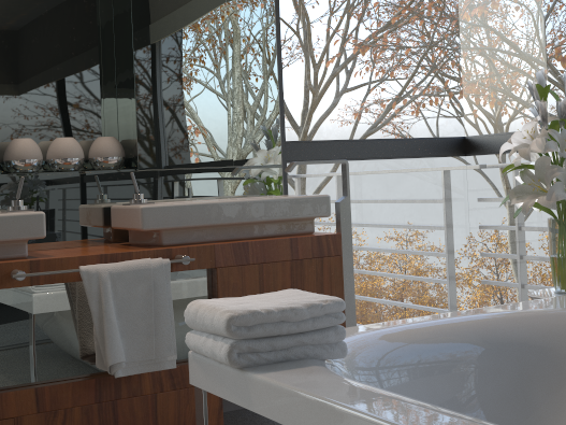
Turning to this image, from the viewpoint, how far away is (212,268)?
3431 millimetres

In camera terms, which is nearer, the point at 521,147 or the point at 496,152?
the point at 521,147

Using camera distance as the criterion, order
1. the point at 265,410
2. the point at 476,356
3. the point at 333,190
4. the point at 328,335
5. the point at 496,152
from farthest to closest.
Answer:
the point at 333,190 > the point at 496,152 > the point at 476,356 > the point at 328,335 > the point at 265,410

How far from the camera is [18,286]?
3098mm

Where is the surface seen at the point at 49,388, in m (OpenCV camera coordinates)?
(-0.73, 0.55, 3.15)

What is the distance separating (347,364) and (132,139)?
5.65ft

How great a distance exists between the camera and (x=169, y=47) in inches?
149

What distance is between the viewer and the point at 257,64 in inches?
156

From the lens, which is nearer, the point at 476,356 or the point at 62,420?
the point at 476,356

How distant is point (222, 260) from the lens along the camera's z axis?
11.2ft

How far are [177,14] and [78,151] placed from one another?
659mm

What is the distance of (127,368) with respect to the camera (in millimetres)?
3165

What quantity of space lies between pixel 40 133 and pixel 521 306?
6.56ft

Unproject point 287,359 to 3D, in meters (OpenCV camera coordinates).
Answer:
(0.01, 0.34, 2.22)

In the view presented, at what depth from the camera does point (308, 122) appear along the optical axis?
25206 millimetres

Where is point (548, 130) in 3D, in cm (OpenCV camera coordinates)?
(89, -27, 313)

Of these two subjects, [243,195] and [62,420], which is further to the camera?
[243,195]

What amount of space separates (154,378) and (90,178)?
83 centimetres

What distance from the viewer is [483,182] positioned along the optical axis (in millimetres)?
6896

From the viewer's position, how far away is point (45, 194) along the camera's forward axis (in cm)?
359

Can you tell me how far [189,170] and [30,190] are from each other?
0.61m

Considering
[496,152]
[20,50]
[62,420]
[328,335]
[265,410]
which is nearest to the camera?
[265,410]

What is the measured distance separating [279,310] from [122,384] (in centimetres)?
122
